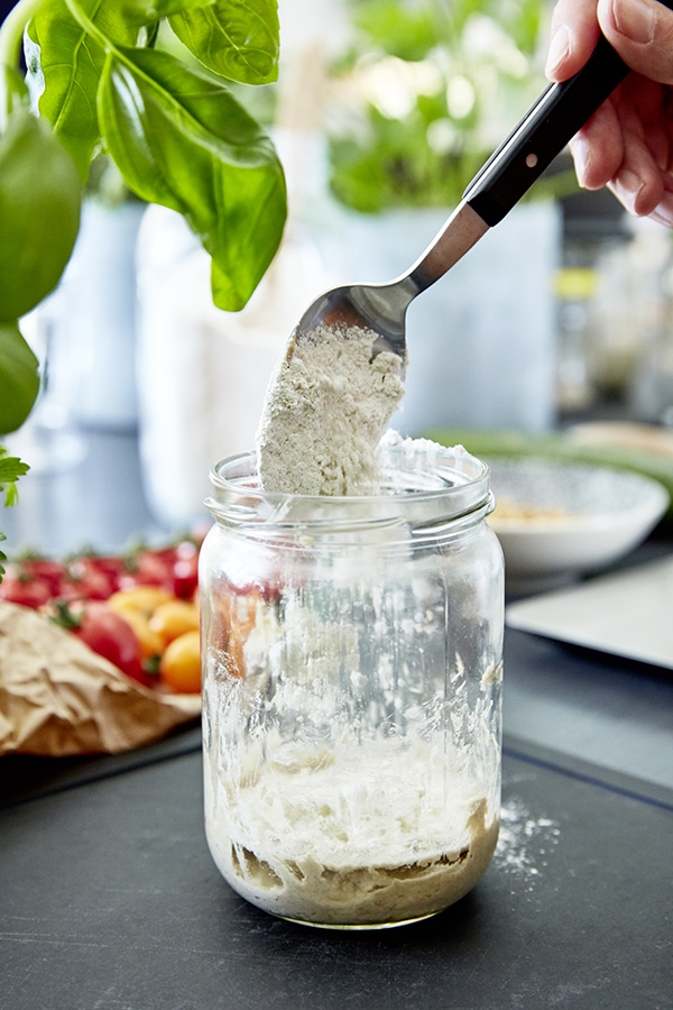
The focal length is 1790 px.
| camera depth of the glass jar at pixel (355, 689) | 0.493 metres |
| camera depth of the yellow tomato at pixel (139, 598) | 0.705 metres |
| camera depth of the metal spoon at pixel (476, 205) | 0.497 metres |
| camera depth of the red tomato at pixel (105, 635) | 0.640 metres |
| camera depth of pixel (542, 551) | 0.752 metres |
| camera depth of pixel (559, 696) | 0.638 metres |
